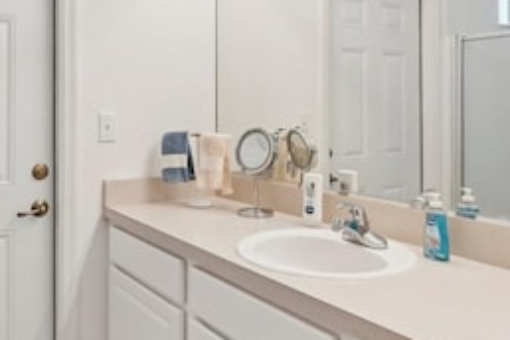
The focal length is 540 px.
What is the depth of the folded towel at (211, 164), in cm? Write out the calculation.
Edges: (213, 132), (213, 194)
Real span ≈ 23.4 cm
Span in the image = 194 − 132 = 62 px
Depth = focal length × real span / span in the image = 540 × 23.4 / 62 = 203.8 cm
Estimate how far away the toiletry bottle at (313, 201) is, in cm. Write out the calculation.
Edges: (312, 172), (312, 224)
Real span ≈ 16.9 cm
Span in the image = 224 − 172 = 52 px
Depth = focal length × real span / span in the image = 540 × 16.9 / 52 = 175.5 cm
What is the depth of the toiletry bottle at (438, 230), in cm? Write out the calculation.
Edges: (436, 191), (437, 261)
Real span ≈ 17.6 cm
Span in the image = √((437 − 436)² + (261 − 191)²) = 70 px
Depth = focal length × real span / span in the image = 540 × 17.6 / 70 = 135.8 cm
